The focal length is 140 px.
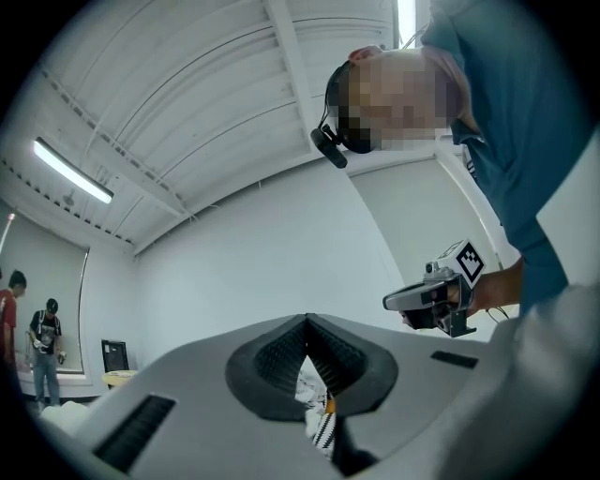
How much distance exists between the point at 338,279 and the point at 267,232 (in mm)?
758

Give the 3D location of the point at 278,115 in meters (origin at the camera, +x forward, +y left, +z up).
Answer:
(1.057, 0.212, 1.173)

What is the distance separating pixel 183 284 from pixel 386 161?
9.381 ft

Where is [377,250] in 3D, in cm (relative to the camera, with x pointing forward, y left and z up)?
(101.5, -58.4, -7.5)

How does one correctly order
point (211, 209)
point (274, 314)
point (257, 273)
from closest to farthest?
point (274, 314)
point (257, 273)
point (211, 209)

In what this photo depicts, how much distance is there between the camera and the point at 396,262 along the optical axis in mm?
1047

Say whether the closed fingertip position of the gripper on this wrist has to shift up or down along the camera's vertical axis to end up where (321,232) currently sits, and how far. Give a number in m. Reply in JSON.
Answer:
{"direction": "up", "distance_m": 0.130}

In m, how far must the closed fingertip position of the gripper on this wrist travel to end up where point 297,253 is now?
1.055

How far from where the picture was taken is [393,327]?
0.791 metres

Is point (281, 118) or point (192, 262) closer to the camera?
point (281, 118)

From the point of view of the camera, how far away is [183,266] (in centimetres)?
146.4

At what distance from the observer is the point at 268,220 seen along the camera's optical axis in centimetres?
135.2

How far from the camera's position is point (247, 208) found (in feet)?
4.877

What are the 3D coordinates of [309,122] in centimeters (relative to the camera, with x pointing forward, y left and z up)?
(104.8, -7.4, 106.7)

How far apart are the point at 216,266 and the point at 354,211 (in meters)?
1.462

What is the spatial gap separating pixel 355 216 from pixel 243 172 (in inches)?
51.35

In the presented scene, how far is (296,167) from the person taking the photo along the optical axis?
1542 mm

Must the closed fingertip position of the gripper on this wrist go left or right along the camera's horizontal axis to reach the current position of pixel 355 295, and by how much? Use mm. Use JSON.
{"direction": "right", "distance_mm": 380}

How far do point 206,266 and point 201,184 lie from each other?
996 millimetres

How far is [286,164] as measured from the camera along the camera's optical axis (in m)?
1.373

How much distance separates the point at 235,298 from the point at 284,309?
483 mm

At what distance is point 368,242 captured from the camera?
105.4 cm

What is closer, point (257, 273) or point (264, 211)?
point (257, 273)

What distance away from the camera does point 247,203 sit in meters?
1.506

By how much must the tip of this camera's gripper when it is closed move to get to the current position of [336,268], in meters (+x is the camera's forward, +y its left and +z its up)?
(0.935, -0.254, -0.155)

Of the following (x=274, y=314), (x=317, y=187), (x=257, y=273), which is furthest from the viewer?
(x=317, y=187)
